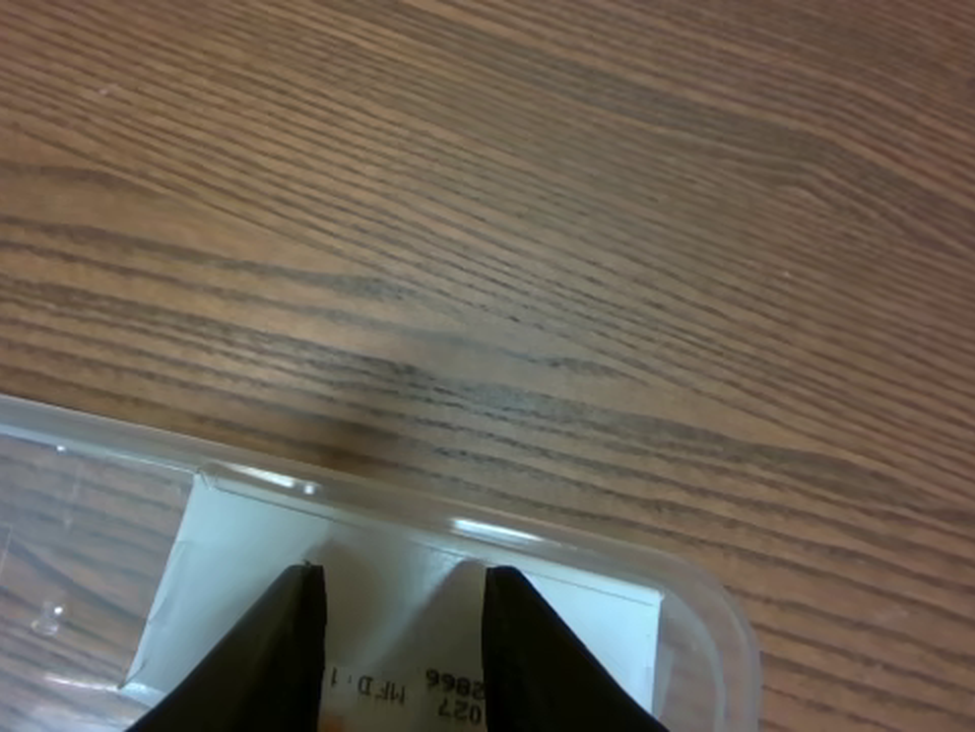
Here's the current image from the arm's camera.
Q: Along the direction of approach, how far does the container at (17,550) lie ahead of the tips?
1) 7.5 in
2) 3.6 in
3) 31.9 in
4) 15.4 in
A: 2) 3.6 in
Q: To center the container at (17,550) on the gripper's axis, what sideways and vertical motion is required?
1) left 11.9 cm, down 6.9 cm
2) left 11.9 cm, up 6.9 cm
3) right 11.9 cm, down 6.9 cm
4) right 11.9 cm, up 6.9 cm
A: 1) left 11.9 cm, down 6.9 cm
